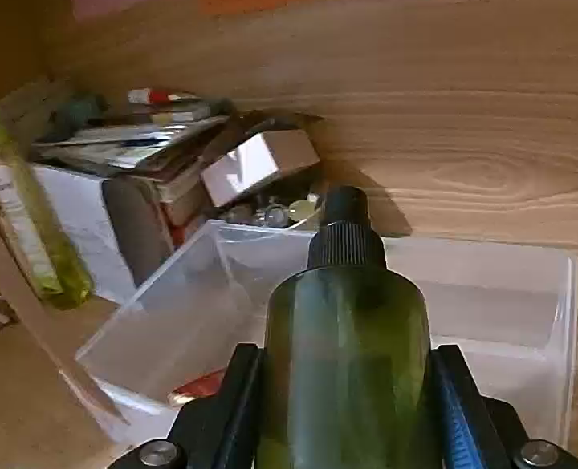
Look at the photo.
If I'm looking through this camera, how far away is the surface at column 508, row 466? (in inches) Use a full sentence.
The distance between the lens and the surface at column 508, row 466 is 2.7 inches.

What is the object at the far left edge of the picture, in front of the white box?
It is a bottle of yellowish liquid with a pale label.

How far is the dark green spray bottle at column 350, row 346 from me, looking through this camera? (in inches) Use a full sentence.
The camera's distance to the dark green spray bottle at column 350, row 346 comes out to 3.9 inches.

Along the optical axis, what's the offset from the surface at column 267, row 361 to the tall yellow bottle at column 31, row 220? (in inches) Use a full sentence.
Relative to the surface at column 267, row 361, the tall yellow bottle at column 31, row 220 is further back by 11.8 inches.

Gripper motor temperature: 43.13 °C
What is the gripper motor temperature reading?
43.13 °C

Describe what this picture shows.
A gripper holds a dark green bottle with a black top in front of a clear plastic bin, with a cluttered pile of items and a wooden surface behind it.

